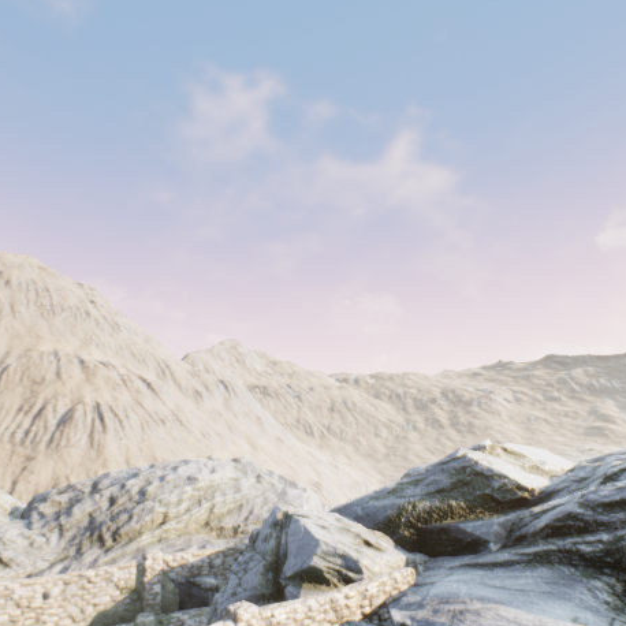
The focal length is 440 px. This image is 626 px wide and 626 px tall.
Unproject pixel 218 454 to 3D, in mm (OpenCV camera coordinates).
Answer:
(-13533, 20742, 62771)

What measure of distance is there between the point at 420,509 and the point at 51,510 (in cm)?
2182

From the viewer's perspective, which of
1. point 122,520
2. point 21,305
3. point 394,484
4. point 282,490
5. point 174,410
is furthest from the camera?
point 21,305

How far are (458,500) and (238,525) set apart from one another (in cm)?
1295

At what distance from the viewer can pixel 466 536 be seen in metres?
15.4

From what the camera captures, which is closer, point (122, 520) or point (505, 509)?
point (505, 509)

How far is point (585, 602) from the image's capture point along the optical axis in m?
9.70

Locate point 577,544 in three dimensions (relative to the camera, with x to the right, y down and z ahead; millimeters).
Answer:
(7534, 6639, 11707)

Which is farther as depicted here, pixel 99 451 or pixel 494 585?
pixel 99 451

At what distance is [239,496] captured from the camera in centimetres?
2683

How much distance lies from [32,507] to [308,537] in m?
20.3

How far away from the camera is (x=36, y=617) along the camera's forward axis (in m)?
15.9

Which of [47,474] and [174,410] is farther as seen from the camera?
[174,410]

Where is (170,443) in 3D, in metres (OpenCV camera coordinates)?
(-19.06, 17.90, 59.02)

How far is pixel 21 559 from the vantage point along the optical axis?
20610 mm

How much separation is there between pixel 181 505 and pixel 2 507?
467 inches

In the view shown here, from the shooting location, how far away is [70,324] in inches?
3239

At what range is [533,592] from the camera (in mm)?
10682

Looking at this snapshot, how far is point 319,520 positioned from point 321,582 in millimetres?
3143

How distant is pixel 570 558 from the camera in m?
11.6

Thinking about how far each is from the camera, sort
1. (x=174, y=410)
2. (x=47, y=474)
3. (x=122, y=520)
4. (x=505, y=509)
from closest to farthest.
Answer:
(x=505, y=509), (x=122, y=520), (x=47, y=474), (x=174, y=410)

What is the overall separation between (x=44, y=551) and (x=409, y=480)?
18266 mm

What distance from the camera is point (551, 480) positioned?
18.9 meters
